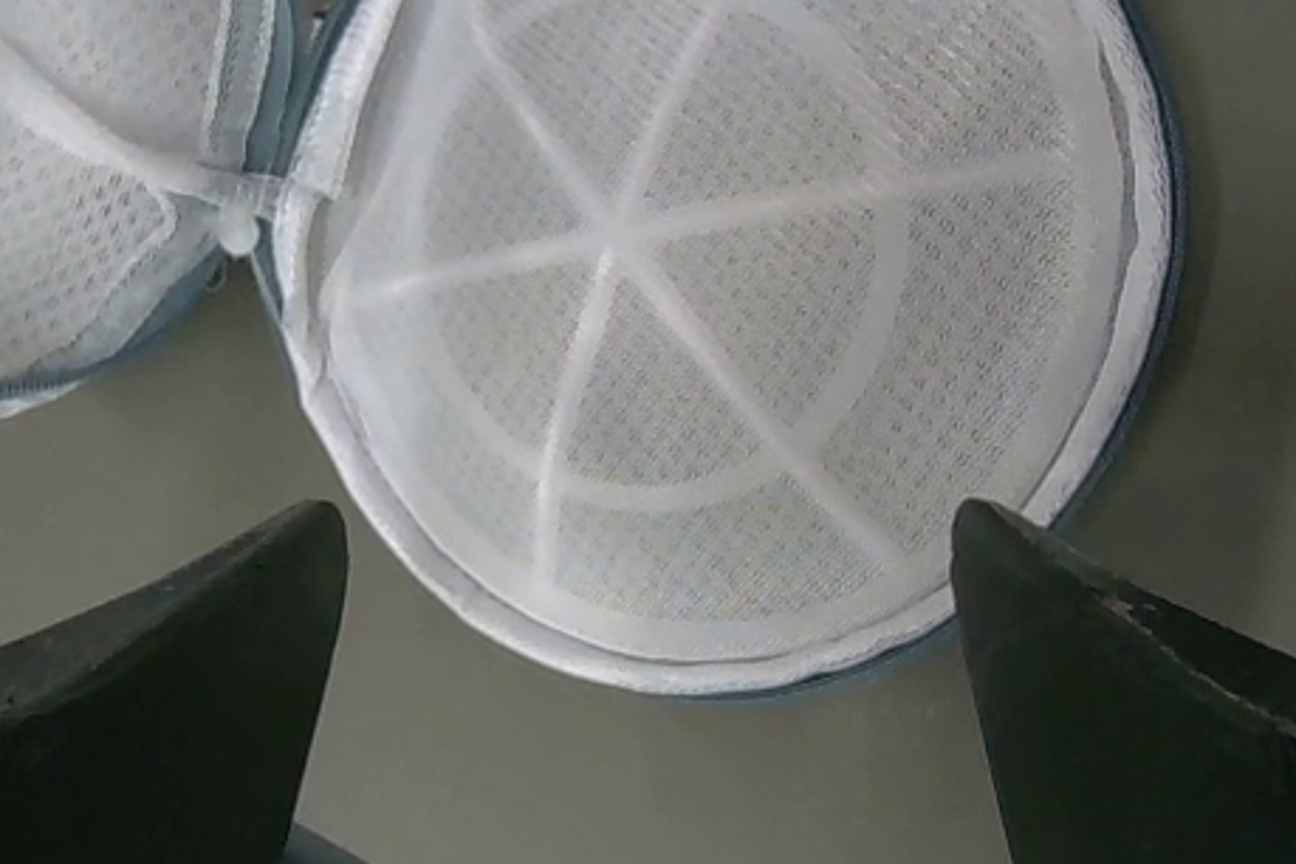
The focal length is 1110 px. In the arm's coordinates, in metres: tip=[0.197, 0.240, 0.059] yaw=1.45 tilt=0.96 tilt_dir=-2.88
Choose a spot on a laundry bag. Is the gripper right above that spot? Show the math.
Laundry bag: at (696, 196)
Spot straight below the gripper: (766, 494)
Offset right in the picture ~ -0.012 m
Offset up in the picture ~ 0.051 m
Picture right, in the arm's axes = (cos(yaw), sin(yaw)) = (cos(1.45), sin(1.45)) = (0.121, 0.993)
Picture up, in the arm's axes = (-sin(yaw), cos(yaw)) = (-0.993, 0.121)
Move = offset right * picture right + offset up * picture up = -0.012 * (0.121, 0.993) + 0.051 * (-0.993, 0.121) = (-0.052, -0.006) m
New position = tip + move = (0.197, 0.240) + (-0.052, -0.006) = (0.145, 0.234) m
Distance to move = sqrt((-0.052)**2 + (-0.006)**2) = 0.052 m
Lined up (within 0.02 m)? 0.052 >= 0.02, so no
